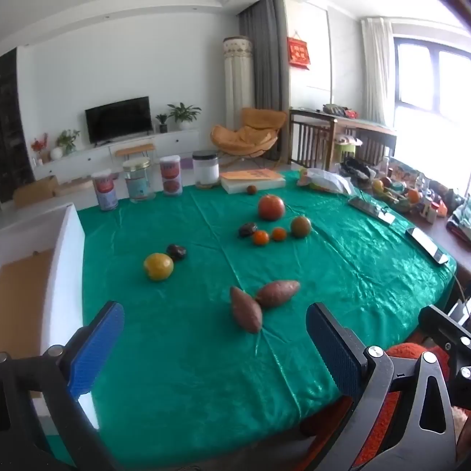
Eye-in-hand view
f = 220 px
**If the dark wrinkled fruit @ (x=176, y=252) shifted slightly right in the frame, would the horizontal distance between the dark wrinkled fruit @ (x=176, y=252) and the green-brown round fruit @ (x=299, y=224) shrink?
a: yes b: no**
a

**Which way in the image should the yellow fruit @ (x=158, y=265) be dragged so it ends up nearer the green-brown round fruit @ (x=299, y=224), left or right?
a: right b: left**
a

